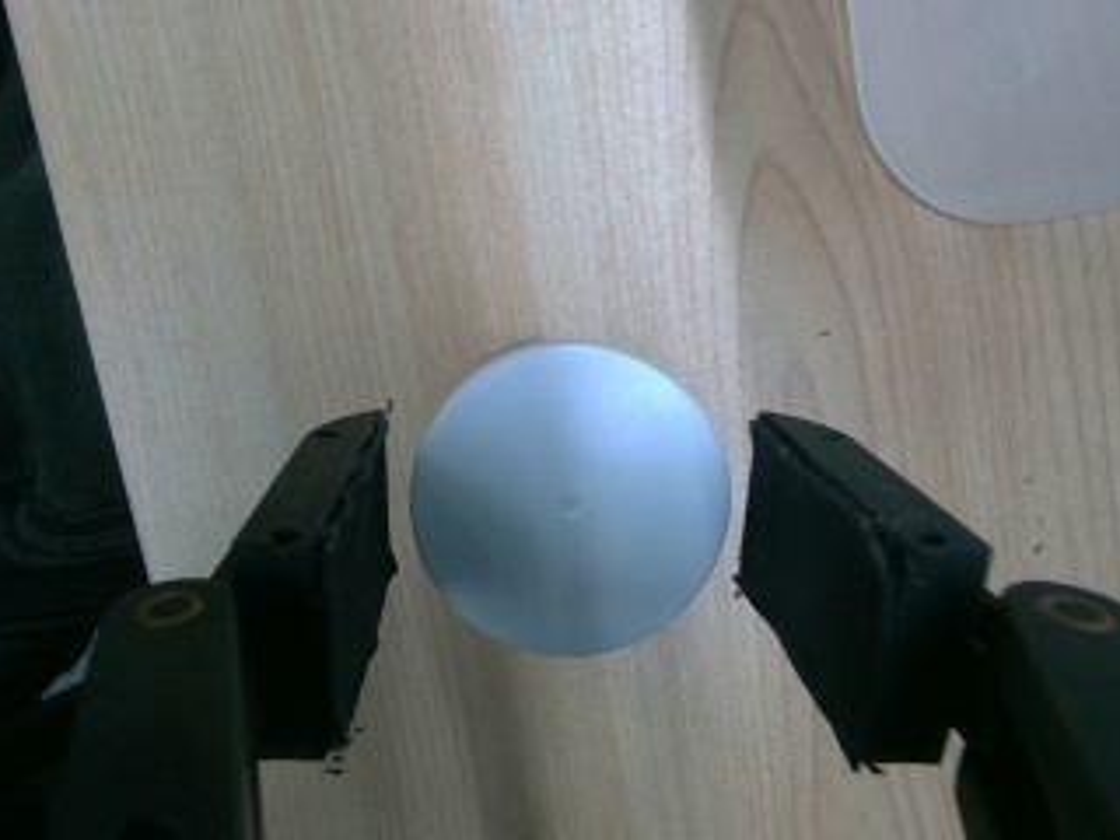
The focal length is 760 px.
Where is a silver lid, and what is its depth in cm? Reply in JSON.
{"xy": [568, 481], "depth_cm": 9.5}
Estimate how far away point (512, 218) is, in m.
0.142
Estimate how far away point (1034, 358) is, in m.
0.144
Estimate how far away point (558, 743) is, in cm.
15.4
